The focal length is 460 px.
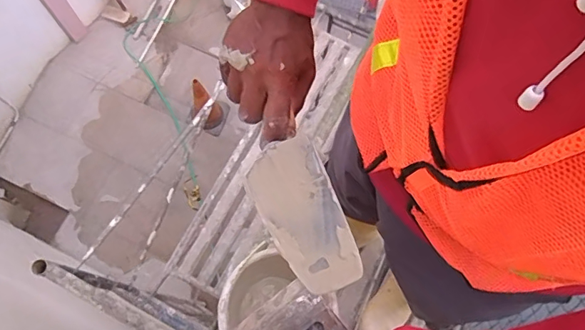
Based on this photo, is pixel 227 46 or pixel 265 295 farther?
pixel 265 295

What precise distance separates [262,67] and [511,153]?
10.14 inches

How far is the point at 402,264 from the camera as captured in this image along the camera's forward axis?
2.106 feet

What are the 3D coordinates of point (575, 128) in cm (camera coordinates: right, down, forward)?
(13.2, -1.7, 21.6)

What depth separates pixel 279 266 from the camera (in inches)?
49.76

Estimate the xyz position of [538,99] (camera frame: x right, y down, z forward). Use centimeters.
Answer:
(11.7, -3.1, 22.0)

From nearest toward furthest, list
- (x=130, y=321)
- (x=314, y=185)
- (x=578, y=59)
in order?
(x=578, y=59)
(x=314, y=185)
(x=130, y=321)

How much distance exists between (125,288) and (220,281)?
44.6 cm

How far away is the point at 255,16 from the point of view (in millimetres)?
461

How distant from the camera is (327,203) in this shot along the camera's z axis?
0.400m

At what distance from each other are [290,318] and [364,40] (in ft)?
7.641

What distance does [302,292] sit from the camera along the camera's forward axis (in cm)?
44.8

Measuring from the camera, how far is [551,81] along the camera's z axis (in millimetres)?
213

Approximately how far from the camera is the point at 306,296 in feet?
1.467

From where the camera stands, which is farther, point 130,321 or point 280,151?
point 130,321

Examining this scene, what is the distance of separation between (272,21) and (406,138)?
0.584 ft

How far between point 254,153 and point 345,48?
82.6cm

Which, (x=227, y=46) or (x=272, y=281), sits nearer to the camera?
(x=227, y=46)

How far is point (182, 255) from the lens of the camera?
2.148 metres

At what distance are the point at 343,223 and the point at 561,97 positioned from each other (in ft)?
0.714

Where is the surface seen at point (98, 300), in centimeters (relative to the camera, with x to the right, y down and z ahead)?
(-51.8, 36.2, 124.1)

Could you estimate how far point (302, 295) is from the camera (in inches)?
17.62

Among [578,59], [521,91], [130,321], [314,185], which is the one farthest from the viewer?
[130,321]
